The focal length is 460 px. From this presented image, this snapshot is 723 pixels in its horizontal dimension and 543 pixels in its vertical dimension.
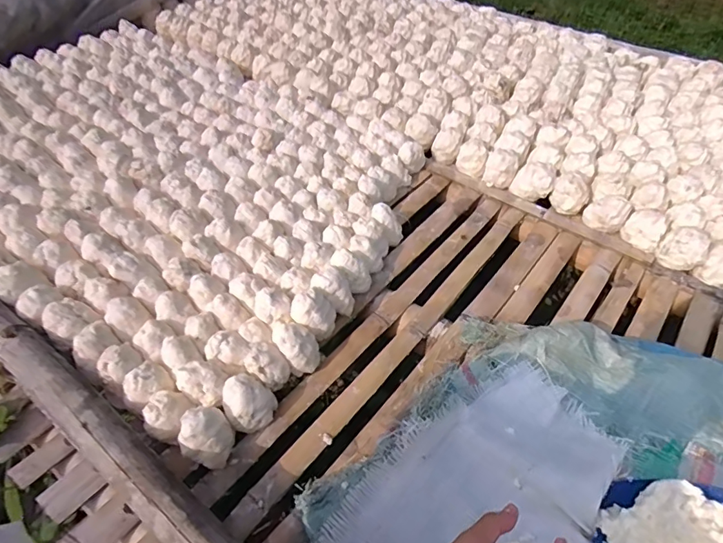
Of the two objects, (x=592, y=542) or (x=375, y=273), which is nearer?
(x=592, y=542)

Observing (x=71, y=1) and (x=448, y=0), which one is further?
(x=448, y=0)

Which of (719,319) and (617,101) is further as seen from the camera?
(617,101)

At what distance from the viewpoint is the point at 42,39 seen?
1394 mm

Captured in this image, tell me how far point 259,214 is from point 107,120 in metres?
0.501

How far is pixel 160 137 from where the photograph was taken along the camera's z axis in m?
1.087

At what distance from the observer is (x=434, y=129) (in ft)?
3.897

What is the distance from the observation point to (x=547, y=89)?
4.381 ft

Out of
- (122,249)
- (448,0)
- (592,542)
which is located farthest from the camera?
(448,0)

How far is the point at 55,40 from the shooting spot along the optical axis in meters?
1.330

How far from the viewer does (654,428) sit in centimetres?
74.0

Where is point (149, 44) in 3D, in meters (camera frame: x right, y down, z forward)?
(-0.651, -0.698, 1.403)

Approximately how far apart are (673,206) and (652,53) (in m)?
0.811

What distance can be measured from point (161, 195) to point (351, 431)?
1.963 ft

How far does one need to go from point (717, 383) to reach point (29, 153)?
54.44 inches

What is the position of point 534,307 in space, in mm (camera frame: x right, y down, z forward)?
(337, 71, 905)

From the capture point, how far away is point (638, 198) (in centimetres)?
102.2

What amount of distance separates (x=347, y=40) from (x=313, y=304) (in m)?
1.096

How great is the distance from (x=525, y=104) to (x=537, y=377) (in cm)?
86.1

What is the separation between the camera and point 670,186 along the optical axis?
3.435 feet

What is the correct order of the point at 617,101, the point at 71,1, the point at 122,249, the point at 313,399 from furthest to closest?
the point at 71,1
the point at 617,101
the point at 122,249
the point at 313,399

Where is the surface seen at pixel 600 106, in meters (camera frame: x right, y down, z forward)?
(0.661, -0.456, 1.275)

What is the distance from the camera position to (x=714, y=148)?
114.2cm
